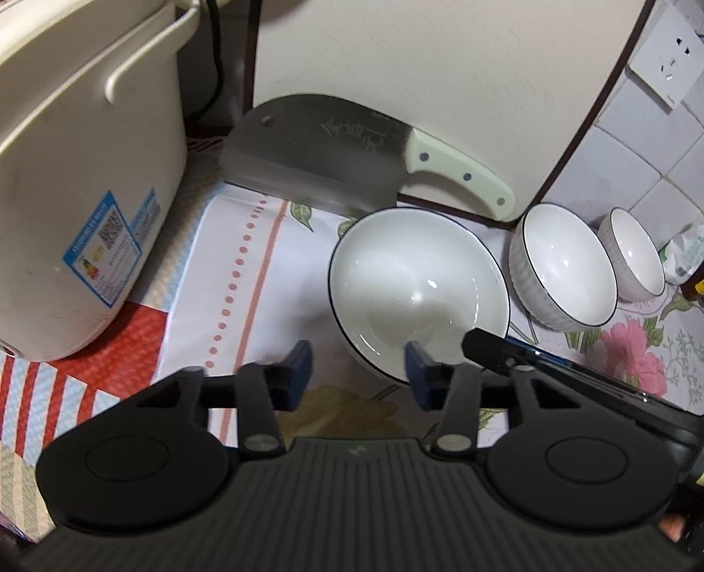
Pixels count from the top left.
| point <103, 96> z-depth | 99 mm. |
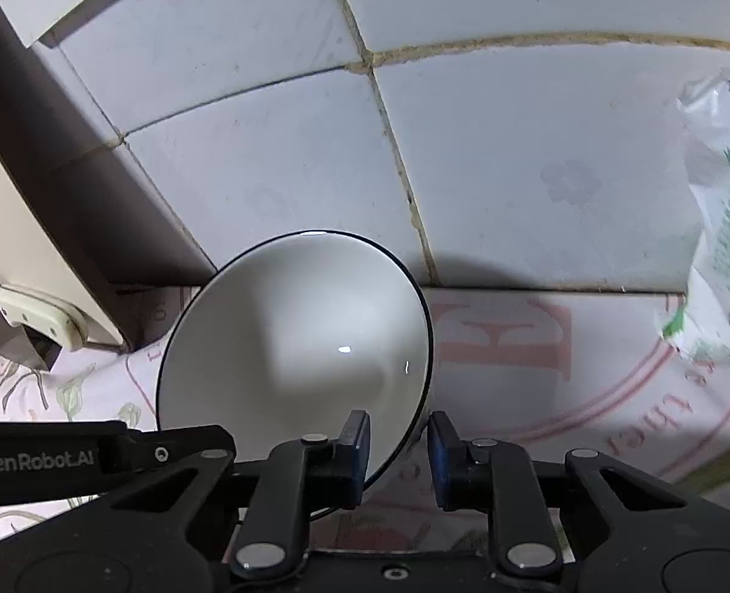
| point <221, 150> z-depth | 212 mm. |
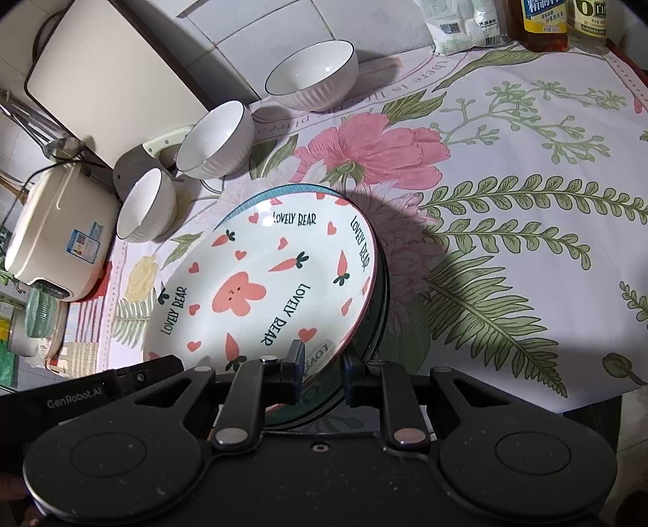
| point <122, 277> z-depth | 428 mm. |
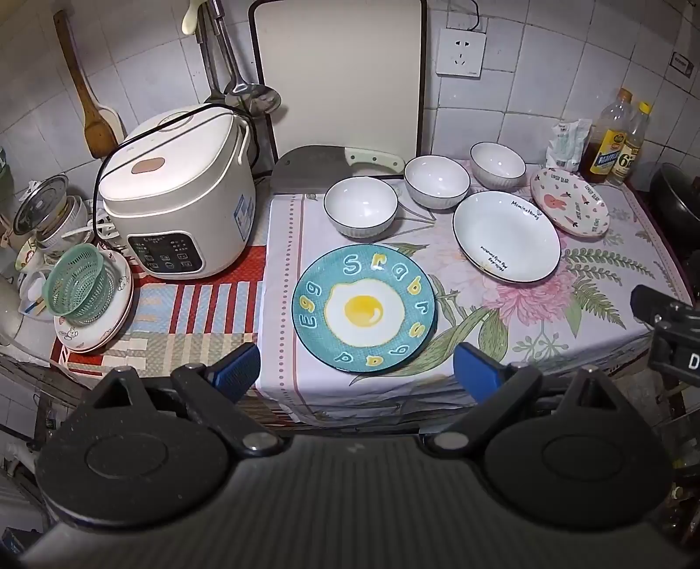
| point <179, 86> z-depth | 475 mm. |
